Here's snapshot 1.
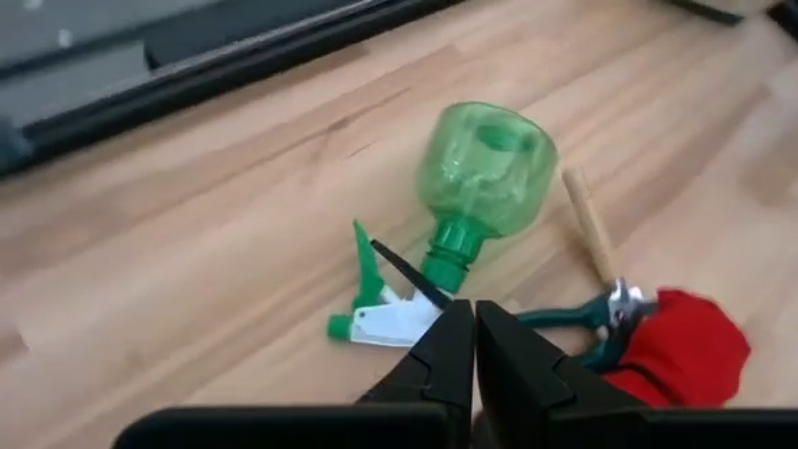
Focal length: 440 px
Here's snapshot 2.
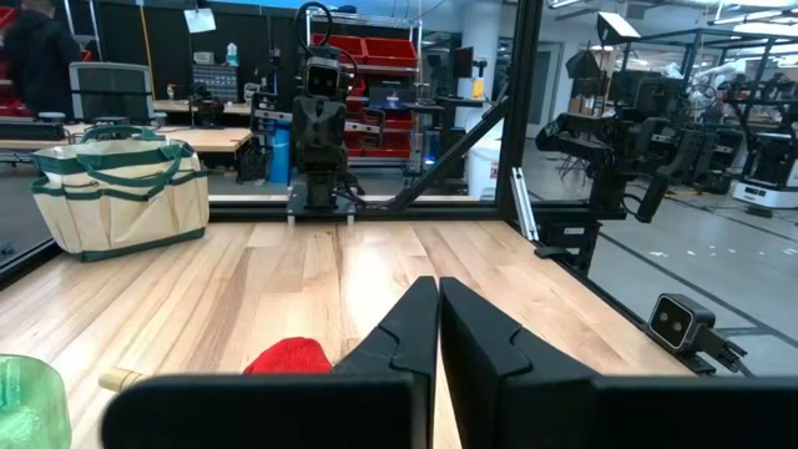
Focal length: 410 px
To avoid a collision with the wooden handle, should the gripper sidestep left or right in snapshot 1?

left

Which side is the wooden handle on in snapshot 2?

left

